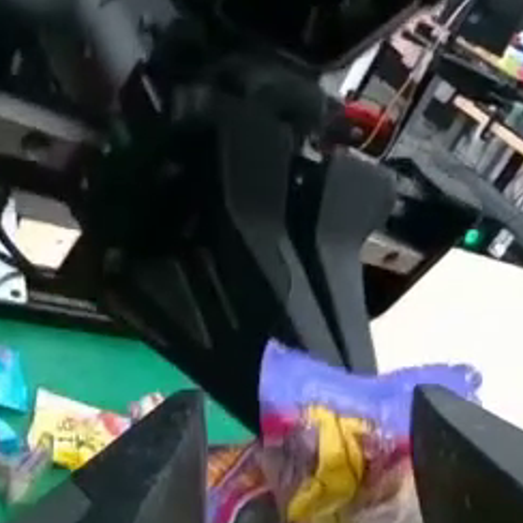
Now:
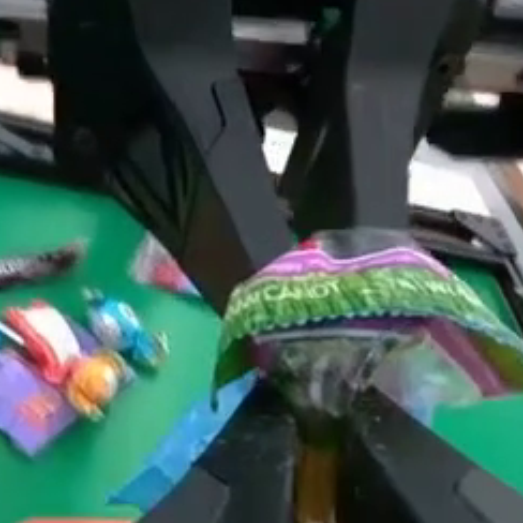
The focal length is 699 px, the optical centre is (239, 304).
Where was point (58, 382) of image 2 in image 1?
out of view
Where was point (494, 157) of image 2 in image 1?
moved
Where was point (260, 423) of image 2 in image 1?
on the gripper
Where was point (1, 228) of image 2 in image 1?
out of view
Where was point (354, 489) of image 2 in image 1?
on the gripper
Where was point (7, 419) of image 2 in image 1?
out of view
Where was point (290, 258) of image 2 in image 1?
moved
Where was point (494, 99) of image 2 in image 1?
hidden
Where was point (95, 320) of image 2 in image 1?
out of view
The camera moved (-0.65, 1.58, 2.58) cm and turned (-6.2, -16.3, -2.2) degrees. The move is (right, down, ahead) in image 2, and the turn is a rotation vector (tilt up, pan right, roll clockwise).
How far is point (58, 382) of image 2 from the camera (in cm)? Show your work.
Match in image 1: out of view, so can't triangulate
Depth ≈ 43.4 cm
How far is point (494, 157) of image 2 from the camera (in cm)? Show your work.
Match in image 1: it moved, so can't triangulate
Depth ≈ 19.8 cm
